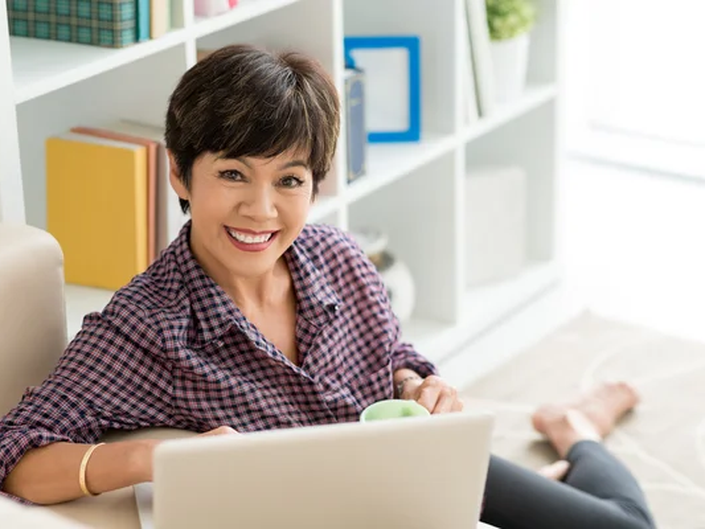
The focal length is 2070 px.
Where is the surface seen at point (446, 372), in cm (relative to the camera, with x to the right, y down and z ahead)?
(23, 26, 503)

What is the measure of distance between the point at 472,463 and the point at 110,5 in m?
1.41

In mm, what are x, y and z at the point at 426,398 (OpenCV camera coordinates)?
(108, 196, 3021)

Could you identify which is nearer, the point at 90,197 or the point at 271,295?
the point at 271,295

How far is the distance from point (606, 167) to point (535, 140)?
153cm

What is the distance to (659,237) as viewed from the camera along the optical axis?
6.27m

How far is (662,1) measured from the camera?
279 inches

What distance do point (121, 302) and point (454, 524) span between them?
68 cm

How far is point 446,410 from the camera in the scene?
299 centimetres

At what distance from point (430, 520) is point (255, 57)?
79 cm

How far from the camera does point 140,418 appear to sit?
283 centimetres

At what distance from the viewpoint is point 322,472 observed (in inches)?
84.5

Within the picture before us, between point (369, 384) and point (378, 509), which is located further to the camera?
point (369, 384)

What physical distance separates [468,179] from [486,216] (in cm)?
14

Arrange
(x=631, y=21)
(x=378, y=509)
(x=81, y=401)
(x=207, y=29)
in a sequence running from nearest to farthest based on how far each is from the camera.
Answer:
(x=378, y=509), (x=81, y=401), (x=207, y=29), (x=631, y=21)

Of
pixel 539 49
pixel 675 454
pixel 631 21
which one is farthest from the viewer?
pixel 631 21

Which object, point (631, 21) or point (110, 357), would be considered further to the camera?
point (631, 21)

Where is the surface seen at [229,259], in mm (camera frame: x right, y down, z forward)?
(-171, -6, 2883)

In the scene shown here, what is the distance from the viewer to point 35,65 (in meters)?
3.29

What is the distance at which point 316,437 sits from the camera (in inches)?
82.6

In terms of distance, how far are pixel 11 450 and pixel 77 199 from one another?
1.20m

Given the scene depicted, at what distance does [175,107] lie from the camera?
2819mm

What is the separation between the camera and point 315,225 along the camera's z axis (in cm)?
332
